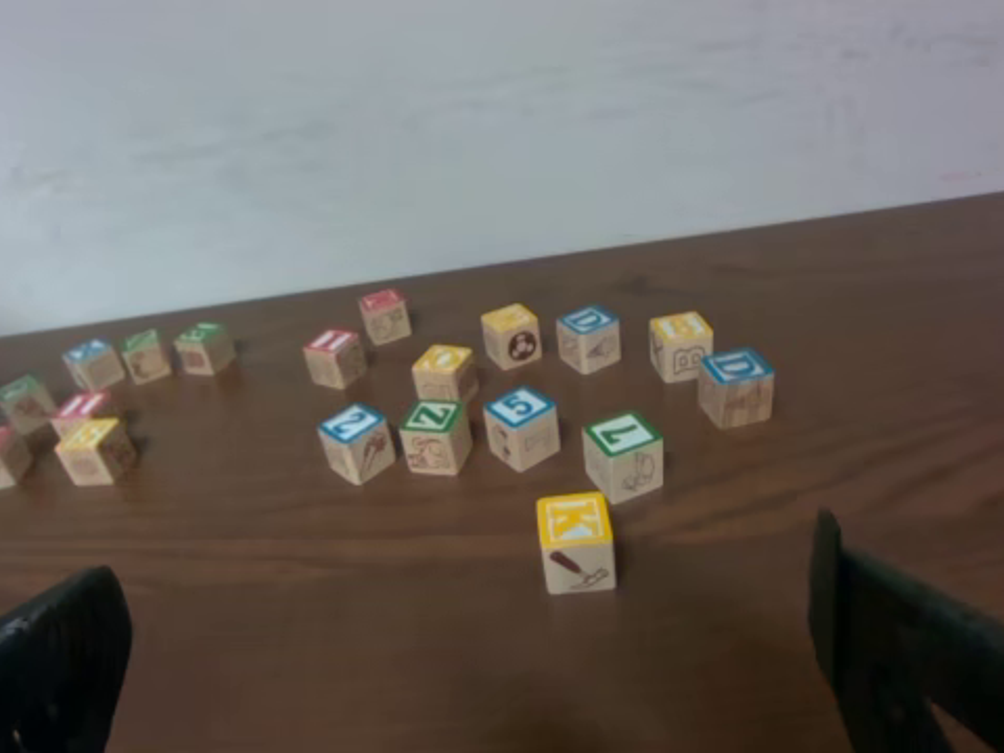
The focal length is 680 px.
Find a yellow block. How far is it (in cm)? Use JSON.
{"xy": [572, 515], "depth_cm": 29.8}
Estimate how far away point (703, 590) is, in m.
0.290
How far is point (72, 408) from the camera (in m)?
0.460
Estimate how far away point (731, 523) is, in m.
0.318
